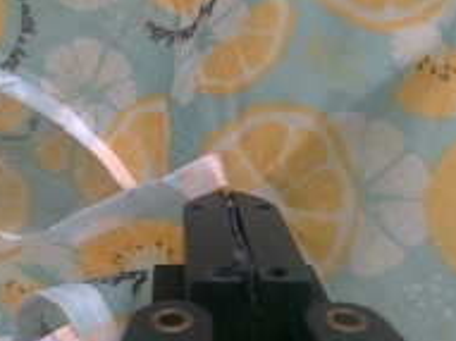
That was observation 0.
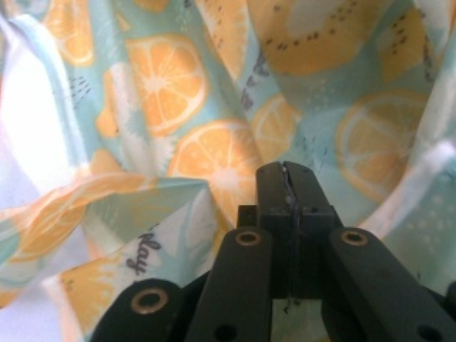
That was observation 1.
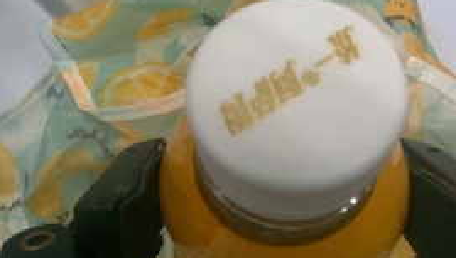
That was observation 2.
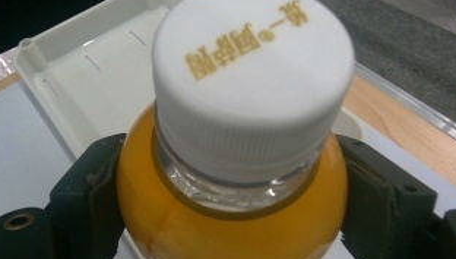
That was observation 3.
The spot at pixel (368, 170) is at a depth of 8 cm.
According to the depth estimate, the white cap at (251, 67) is 5 cm from the camera.
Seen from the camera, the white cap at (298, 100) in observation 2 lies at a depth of 5 cm.
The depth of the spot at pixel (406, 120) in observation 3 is 35 cm.
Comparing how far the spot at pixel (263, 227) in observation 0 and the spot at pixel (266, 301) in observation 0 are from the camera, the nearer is the spot at pixel (266, 301) in observation 0.
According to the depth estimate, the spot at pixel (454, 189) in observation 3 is 29 cm from the camera.
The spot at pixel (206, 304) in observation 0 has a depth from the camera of 8 cm.
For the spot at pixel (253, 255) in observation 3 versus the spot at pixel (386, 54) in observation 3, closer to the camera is the spot at pixel (253, 255) in observation 3.
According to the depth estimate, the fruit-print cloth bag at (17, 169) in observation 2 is 21 cm from the camera.
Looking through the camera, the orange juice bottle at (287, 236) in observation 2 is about 7 cm away.
